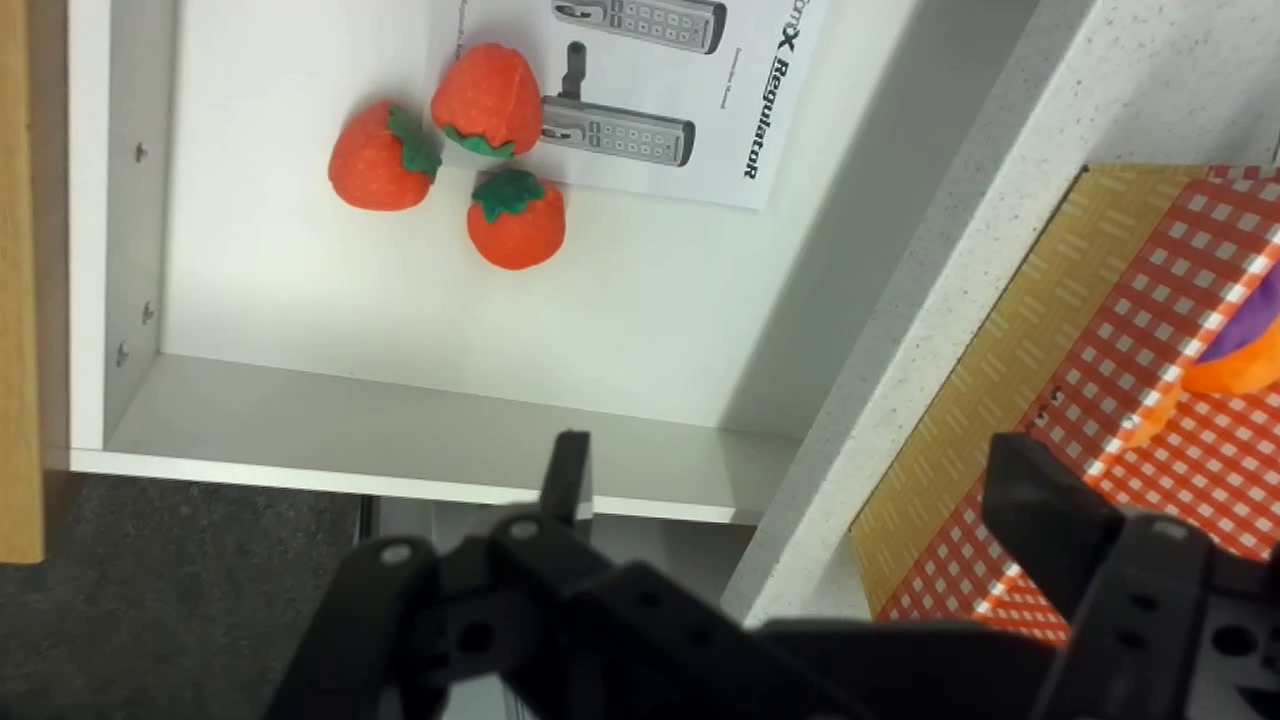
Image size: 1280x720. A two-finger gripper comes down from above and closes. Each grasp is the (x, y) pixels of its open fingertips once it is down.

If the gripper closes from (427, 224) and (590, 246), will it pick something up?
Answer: Yes

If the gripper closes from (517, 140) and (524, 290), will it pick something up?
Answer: No

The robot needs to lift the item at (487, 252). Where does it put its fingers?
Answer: [[447, 227], [579, 198]]

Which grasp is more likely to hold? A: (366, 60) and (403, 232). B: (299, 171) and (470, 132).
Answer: A

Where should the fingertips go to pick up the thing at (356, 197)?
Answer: [[312, 135], [459, 179]]

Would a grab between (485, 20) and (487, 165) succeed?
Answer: Yes

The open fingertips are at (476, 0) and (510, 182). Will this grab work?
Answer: No

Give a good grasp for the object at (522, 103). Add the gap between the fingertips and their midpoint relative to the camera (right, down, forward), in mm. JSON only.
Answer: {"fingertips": [[406, 81], [562, 119]], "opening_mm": 76, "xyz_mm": [-77, -129, 364]}

